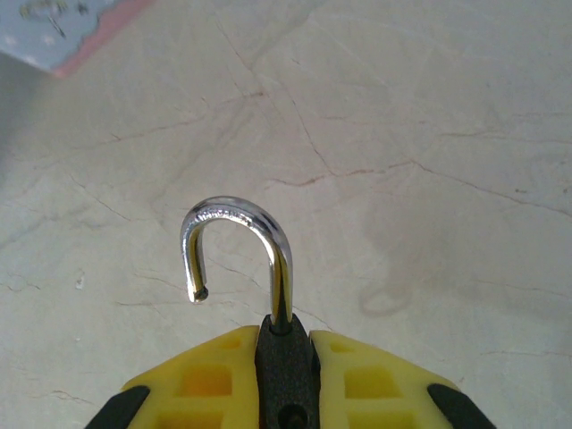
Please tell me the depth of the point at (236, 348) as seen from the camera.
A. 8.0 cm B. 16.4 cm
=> A. 8.0 cm
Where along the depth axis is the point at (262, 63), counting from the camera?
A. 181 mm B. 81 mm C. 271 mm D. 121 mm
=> A. 181 mm
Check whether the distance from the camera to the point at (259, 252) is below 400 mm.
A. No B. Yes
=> B. Yes
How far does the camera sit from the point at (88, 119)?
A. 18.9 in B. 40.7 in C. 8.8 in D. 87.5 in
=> C. 8.8 in
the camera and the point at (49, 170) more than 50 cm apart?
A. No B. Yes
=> A. No
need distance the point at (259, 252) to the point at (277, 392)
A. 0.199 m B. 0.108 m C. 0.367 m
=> B. 0.108 m
